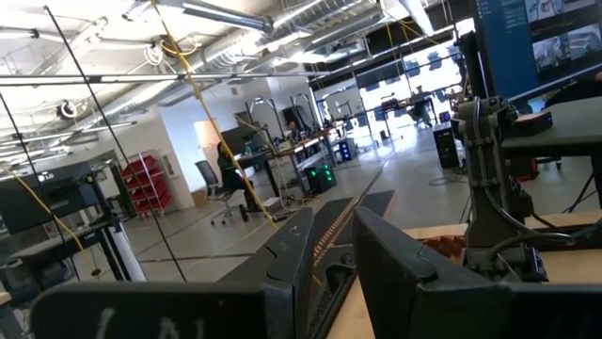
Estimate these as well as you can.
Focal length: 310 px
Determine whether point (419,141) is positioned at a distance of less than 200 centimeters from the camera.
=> No.
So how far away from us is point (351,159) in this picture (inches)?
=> The depth is 226.5 inches.
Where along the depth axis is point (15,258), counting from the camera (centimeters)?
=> I'd say 259.5 centimeters.
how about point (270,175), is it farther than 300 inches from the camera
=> No.
